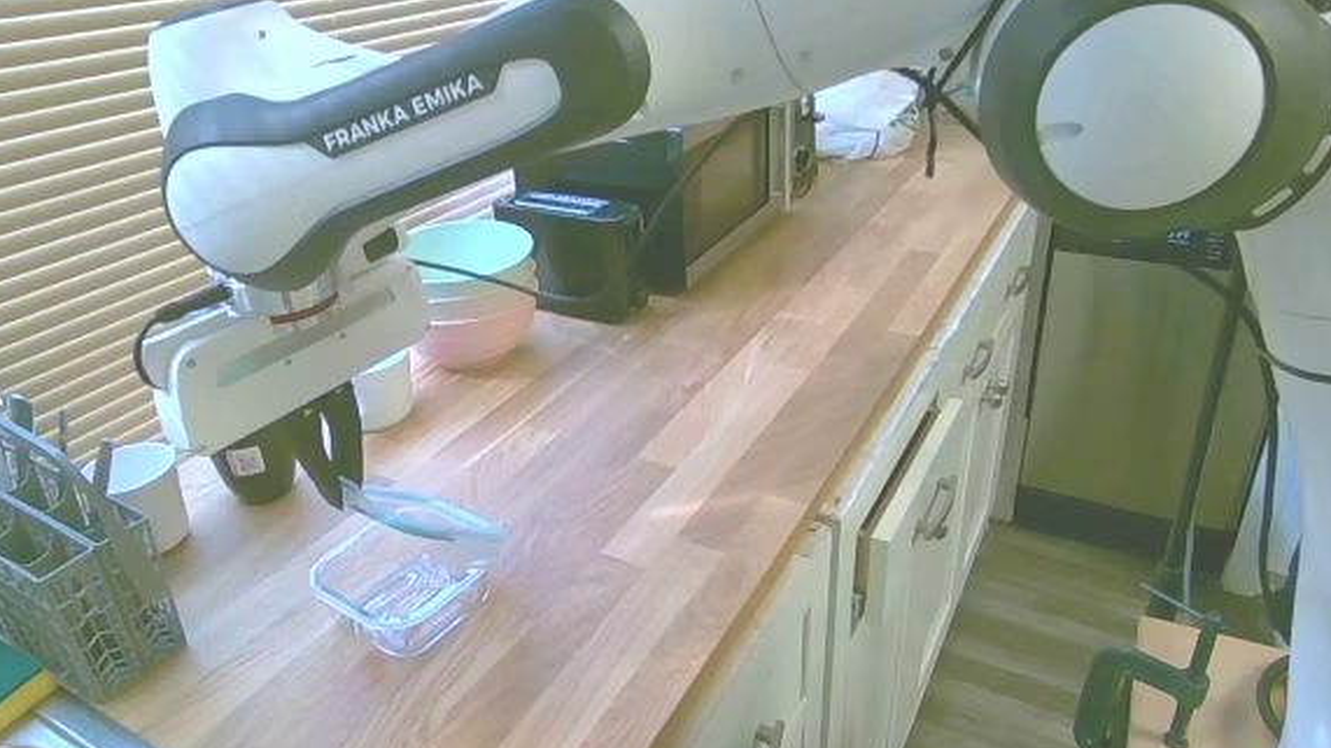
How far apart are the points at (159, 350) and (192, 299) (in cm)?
3.6
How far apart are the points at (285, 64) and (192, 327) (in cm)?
17.4
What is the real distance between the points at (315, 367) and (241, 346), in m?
0.06
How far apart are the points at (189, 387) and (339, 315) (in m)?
0.11
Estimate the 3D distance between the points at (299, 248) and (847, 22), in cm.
26.9
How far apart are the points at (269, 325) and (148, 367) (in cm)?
7.5
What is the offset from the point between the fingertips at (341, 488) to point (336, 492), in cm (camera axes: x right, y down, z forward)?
0.1, 0.1, -1.6
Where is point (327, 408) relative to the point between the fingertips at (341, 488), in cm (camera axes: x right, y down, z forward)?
0.1, -6.2, -3.6
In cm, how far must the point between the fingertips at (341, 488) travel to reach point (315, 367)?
11.4
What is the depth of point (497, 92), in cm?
38.9
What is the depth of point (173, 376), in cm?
55.1
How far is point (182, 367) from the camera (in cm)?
55.3
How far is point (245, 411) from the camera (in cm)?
59.4
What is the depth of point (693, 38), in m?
0.39
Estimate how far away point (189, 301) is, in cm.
56.2
